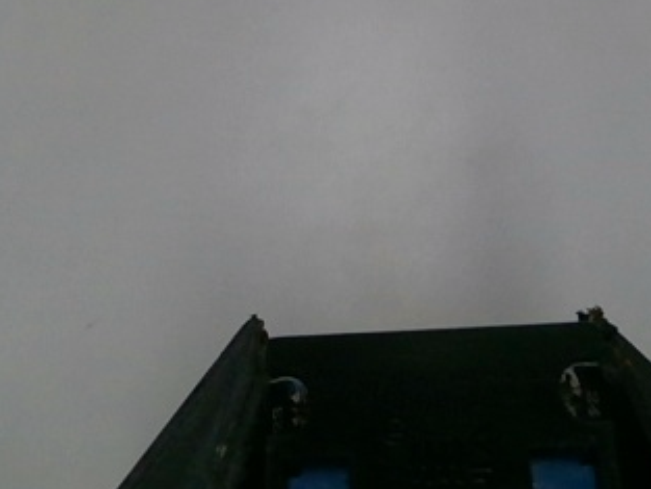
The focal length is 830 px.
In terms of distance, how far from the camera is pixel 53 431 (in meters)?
0.186

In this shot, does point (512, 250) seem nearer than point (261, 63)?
Yes

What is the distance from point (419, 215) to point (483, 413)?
121 mm

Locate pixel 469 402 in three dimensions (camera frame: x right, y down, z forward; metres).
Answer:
(0.014, 0.016, 0.085)

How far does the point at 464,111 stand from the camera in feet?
0.708

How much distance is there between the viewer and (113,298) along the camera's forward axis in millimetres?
199

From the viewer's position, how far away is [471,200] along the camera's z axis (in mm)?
204

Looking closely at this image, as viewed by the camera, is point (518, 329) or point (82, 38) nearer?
point (518, 329)

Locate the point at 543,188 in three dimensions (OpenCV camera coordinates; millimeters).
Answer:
(54, -14, 205)

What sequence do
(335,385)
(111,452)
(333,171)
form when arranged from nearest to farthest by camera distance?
(335,385)
(111,452)
(333,171)

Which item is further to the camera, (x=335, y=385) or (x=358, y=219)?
(x=358, y=219)

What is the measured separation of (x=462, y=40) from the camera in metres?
0.226

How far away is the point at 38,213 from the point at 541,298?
12.5 cm

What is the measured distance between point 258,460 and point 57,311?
0.132 m

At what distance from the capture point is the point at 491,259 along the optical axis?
19.7 centimetres

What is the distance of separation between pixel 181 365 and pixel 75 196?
0.178 ft

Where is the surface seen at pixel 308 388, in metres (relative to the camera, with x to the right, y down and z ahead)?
(-0.002, 0.014, 0.085)

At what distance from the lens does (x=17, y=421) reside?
18.7 centimetres

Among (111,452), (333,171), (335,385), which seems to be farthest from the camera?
(333,171)

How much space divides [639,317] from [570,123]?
0.054 meters

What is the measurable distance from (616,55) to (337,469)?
0.174 meters

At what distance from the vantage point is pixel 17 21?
239mm

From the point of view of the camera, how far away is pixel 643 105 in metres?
0.213
